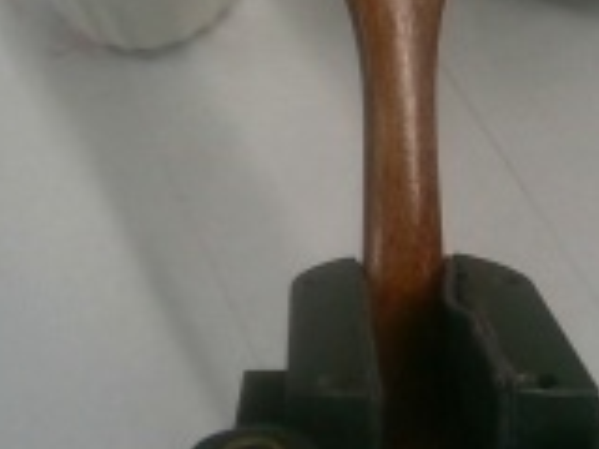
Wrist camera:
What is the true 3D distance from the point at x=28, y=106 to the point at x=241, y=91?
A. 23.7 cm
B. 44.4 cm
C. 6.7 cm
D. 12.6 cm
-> C.
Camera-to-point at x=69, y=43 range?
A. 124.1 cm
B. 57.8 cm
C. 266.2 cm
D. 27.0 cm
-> D.
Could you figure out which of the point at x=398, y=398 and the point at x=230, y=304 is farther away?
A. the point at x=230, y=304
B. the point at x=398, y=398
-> A.
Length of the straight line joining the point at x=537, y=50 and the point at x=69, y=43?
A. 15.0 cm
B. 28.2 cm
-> A.
